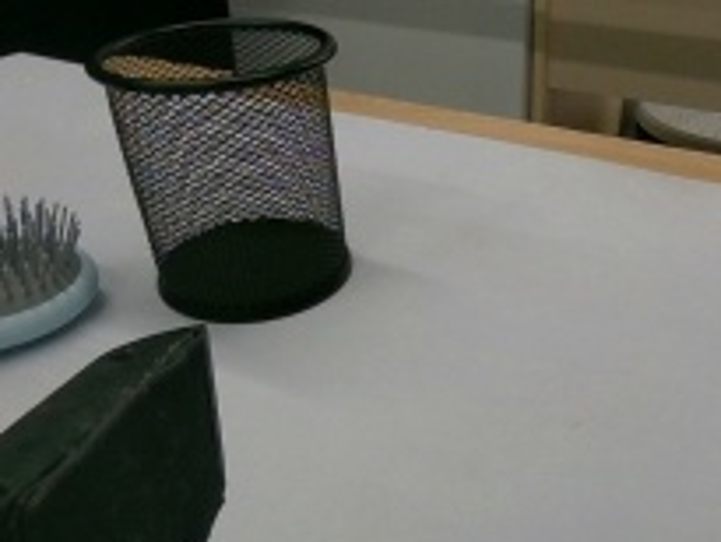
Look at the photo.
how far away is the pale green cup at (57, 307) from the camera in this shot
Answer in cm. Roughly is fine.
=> I don't see any pale green cup in this image.
Give a pixel on the cup, and its distance along the optical axis in cm.
=> (223, 167), 28 cm
How far is the surface at (480, 43) away from the surface at (568, 336), in cm? Roughly is fine.
=> 137 cm.
Depth reading at the surface at (304, 205), in cm? Roughly is fine.
=> 30 cm.
